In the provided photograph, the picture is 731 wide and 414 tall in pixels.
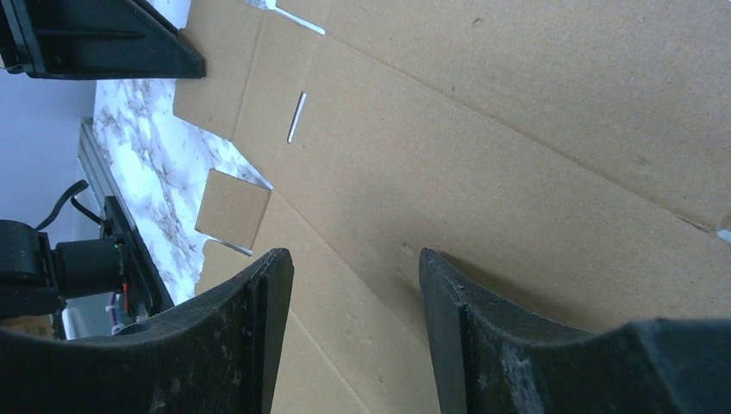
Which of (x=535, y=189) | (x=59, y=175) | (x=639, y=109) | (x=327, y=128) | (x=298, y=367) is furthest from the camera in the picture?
(x=59, y=175)

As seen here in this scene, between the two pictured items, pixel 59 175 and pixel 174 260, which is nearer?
pixel 174 260

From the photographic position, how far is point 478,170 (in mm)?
137

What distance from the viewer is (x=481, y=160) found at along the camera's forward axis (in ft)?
0.448

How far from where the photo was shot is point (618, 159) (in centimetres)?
10.8

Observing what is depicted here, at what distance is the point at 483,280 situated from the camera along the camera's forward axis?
0.138 meters

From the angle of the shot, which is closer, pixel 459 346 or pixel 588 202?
pixel 459 346

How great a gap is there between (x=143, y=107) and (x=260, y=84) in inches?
9.15

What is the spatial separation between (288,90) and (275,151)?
0.120 feet

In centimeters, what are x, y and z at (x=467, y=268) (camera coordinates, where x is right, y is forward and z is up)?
(3.8, 14.2, -2.3)

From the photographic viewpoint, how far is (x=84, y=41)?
0.208m

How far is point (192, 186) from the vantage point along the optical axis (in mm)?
309

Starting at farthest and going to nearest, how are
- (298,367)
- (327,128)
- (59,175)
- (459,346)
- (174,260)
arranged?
(59,175)
(174,260)
(298,367)
(327,128)
(459,346)

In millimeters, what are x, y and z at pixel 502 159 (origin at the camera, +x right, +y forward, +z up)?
(47, 131, 18)

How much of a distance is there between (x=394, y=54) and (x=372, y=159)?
1.82 inches

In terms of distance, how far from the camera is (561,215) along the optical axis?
0.119 meters

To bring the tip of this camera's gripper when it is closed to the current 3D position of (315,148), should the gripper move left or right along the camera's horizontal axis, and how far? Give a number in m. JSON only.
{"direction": "left", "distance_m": 0.023}

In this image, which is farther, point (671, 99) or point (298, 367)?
point (298, 367)

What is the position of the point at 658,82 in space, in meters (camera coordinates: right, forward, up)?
(0.079, 0.101, 0.035)

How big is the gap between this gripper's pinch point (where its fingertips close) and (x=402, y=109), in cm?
6.5

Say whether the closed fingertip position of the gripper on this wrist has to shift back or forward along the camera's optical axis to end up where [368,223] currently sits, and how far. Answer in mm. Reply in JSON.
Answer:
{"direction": "forward", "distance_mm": 27}

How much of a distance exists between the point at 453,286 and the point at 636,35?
0.285ft

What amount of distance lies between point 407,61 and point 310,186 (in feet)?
0.272

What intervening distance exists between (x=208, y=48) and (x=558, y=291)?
0.250 meters

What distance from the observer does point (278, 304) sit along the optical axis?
125 millimetres

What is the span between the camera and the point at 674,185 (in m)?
0.099

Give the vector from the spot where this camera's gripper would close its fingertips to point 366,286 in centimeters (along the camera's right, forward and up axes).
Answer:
(0.5, 2.9, -1.8)
